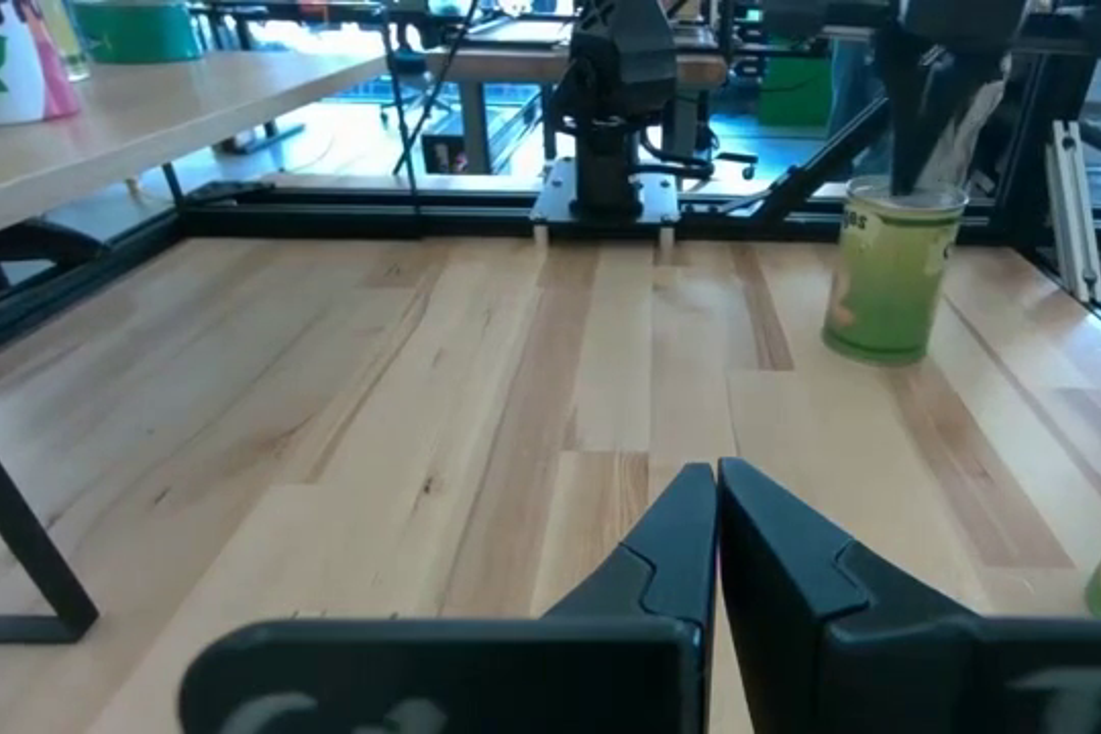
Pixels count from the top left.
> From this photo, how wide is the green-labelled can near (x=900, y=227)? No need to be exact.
I'd put it at 59 millimetres.
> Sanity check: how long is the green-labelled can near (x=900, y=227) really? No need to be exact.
About 98 millimetres.
